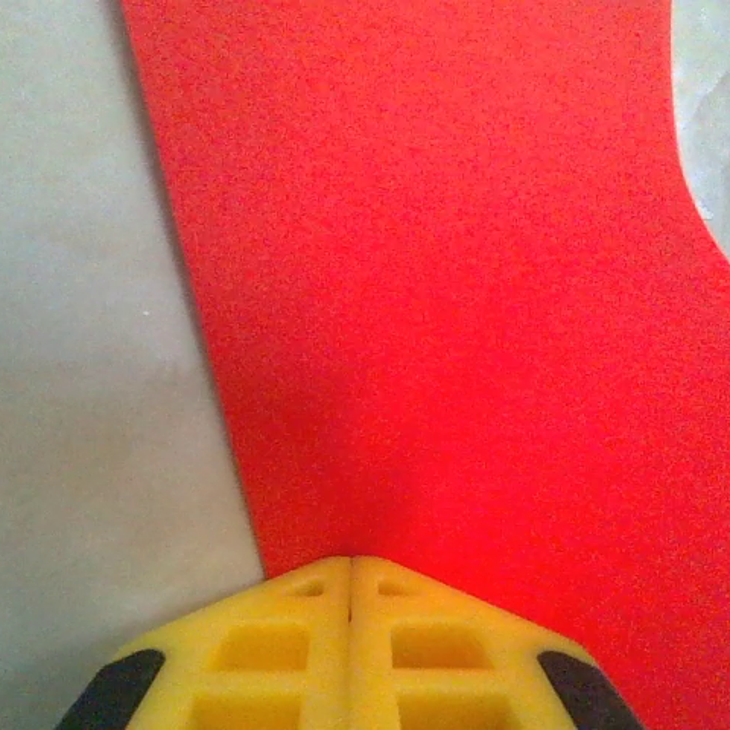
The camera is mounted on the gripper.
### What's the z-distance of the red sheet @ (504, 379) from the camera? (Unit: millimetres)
Looks like 101 mm.

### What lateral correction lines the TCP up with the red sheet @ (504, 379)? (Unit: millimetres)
26 mm right to line up with the red sheet @ (504, 379).

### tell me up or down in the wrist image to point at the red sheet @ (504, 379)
Up, as the camera sees it.

